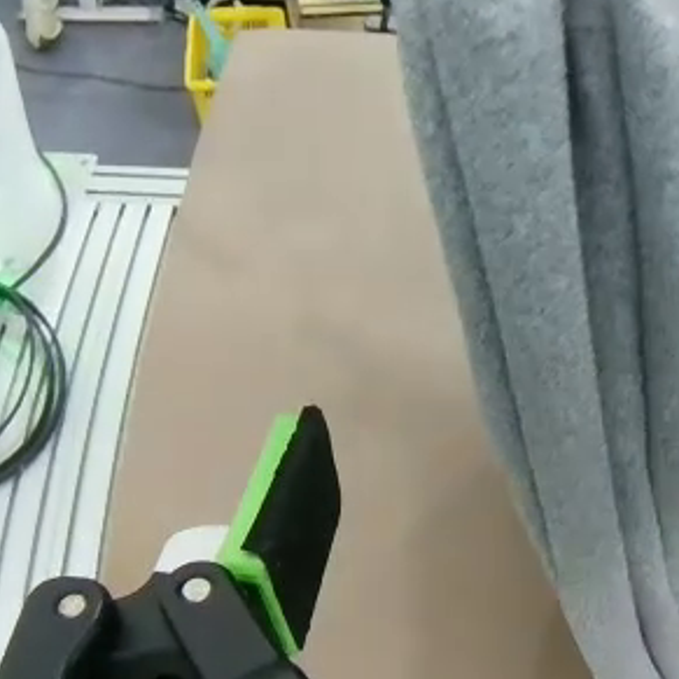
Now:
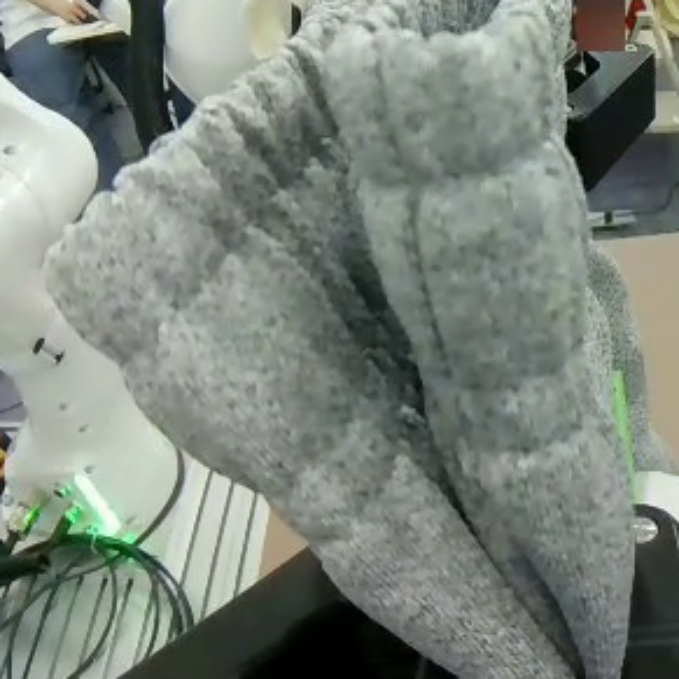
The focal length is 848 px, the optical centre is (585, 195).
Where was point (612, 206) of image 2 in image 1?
hidden
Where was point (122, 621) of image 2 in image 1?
out of view
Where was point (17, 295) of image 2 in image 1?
out of view
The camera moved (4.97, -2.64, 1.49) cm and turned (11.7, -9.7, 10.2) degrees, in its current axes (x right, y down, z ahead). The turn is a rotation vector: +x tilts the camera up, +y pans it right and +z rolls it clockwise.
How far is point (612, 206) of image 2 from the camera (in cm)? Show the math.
Match in image 1: hidden, so can't triangulate
Estimated depth: about 268.9 cm
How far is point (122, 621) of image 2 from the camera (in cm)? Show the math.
Match in image 1: out of view, so can't triangulate
Estimated depth: about 62.6 cm
